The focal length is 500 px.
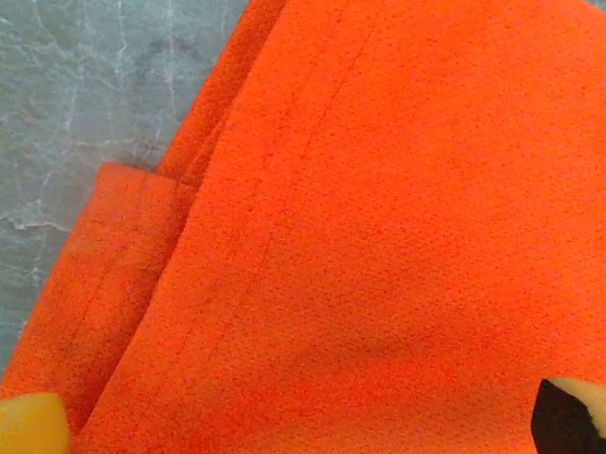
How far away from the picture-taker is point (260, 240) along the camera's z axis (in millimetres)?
107

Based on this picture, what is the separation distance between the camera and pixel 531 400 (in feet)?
0.387

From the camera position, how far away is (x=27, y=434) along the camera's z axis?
0.268 feet

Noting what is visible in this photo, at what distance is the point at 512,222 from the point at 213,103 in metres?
0.071

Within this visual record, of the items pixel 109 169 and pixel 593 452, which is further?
pixel 109 169

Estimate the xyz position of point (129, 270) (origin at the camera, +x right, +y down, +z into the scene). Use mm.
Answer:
(-38, 9, 107)

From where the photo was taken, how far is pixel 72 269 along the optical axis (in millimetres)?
107

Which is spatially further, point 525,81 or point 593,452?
point 525,81

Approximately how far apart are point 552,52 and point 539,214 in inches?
1.39

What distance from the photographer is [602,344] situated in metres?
0.119

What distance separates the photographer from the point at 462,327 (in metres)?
0.114

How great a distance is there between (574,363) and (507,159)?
52mm

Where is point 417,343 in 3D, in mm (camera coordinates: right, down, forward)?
(26, 26, 113)

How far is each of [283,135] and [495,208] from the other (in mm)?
50

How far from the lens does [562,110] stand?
0.110 meters

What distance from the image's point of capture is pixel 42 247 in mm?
115

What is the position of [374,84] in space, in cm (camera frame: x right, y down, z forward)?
(1.5, -3.0, 10.6)

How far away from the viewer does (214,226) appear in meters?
0.105

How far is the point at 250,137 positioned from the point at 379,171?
0.029 metres

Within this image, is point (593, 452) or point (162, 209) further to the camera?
point (162, 209)
